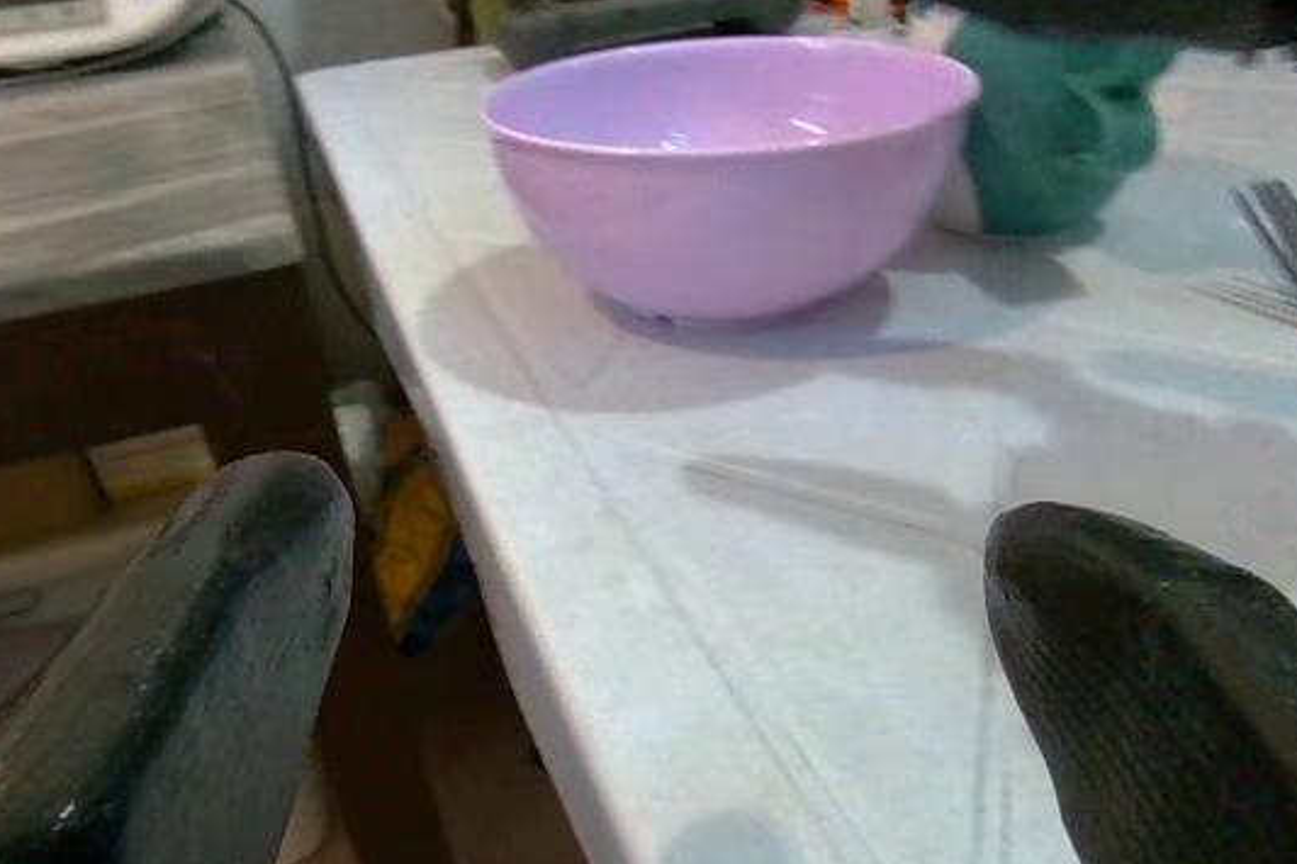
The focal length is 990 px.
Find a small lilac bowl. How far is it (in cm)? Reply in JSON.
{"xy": [716, 181], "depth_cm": 23.2}
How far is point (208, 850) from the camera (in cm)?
6.8
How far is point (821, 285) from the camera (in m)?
0.265
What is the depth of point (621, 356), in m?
0.281
